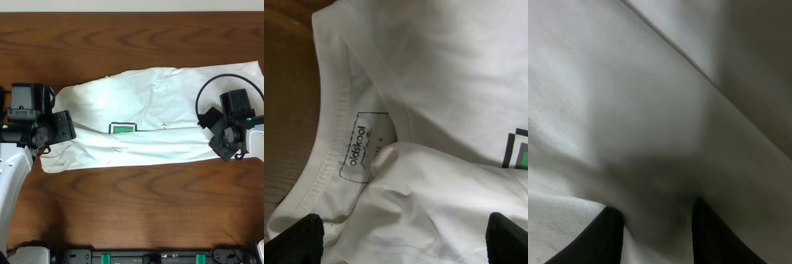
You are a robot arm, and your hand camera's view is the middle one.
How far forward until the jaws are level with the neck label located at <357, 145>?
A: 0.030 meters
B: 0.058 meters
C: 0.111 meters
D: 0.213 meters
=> C: 0.111 meters
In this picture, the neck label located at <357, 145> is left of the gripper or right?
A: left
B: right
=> A: left
